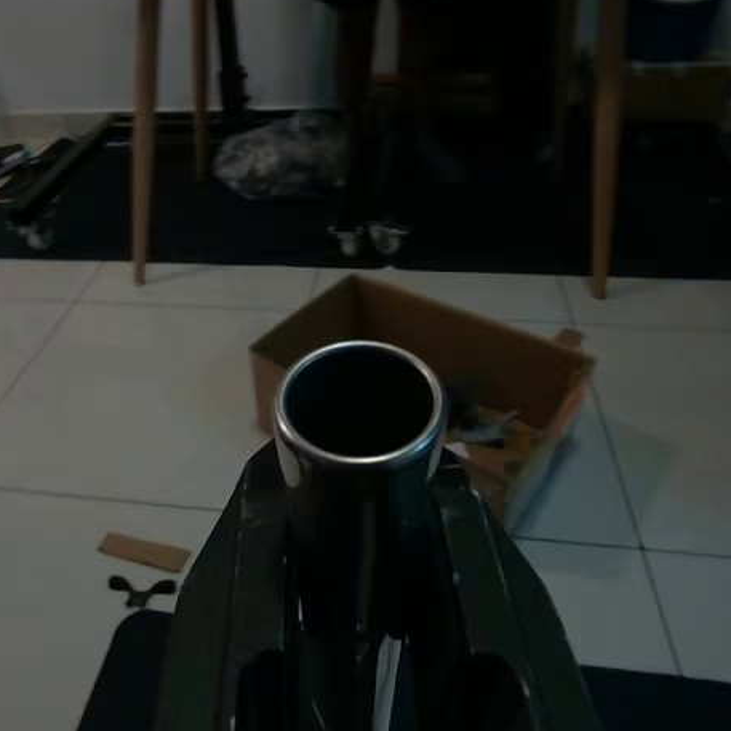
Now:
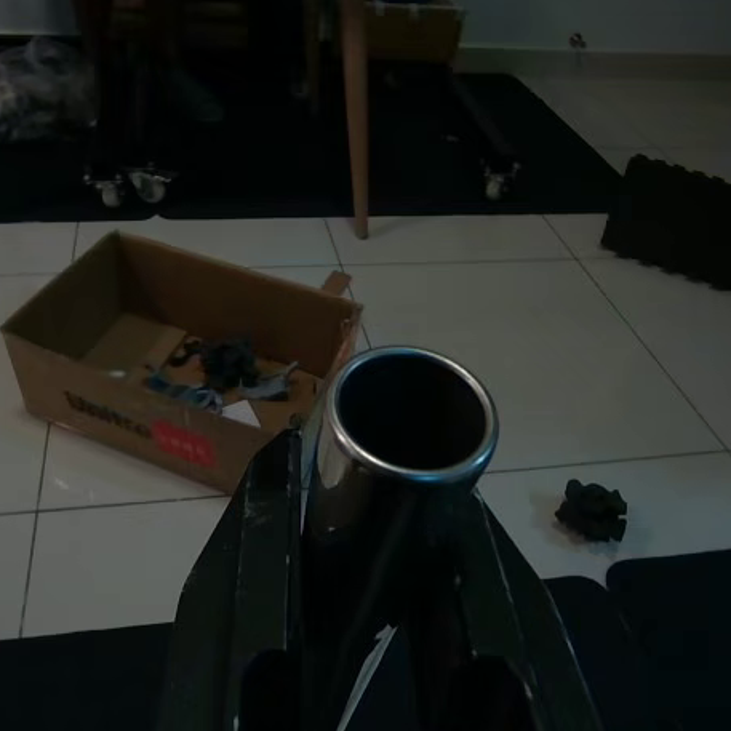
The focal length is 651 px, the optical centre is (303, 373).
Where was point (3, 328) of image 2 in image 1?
[251, 347]
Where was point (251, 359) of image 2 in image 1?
[470, 404]
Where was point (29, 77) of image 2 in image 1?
[291, 143]
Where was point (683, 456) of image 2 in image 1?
out of view
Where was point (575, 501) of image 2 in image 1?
out of view
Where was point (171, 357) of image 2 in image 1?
hidden
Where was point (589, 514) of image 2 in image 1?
out of view
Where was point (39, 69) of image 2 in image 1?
[300, 136]
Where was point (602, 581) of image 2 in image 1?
out of view
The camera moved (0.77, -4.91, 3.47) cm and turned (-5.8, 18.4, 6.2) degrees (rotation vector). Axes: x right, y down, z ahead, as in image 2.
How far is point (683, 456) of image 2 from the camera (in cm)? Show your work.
In image 1: out of view, so can't triangulate
Estimated depth: about 104.2 cm
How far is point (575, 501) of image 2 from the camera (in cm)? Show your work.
In image 1: out of view, so can't triangulate
Estimated depth: about 91.5 cm
